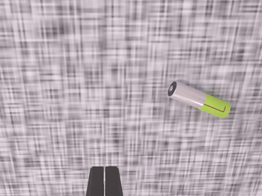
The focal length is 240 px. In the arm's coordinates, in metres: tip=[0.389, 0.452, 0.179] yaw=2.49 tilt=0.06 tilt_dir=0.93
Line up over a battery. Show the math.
Battery: at (198, 99)
Where the gripper would land: (103, 102)
Gap right in the picture ≈ 0.096 m
Gap up in the picture ≈ 0.011 m
Picture right, in the arm's axes = (cos(yaw), sin(yaw)) = (cos(2.49), sin(2.49)) = (-0.795, 0.606)
Picture up, in the arm's axes = (-sin(yaw), cos(yaw)) = (-0.606, -0.795)
Move = gap right · picture right + gap up · picture up = 0.096 · (-0.795, 0.606) + 0.011 · (-0.606, -0.795) = (-0.083, 0.049) m
Goal = tip + move = (0.389, 0.452) + (-0.083, 0.049) = (0.306, 0.501) m
Length of the move = √((-0.083)² + 0.049²) = 0.096 m
Lined up to begin with (within 0.02 m)? 0.096 ≥ 0.02, so no
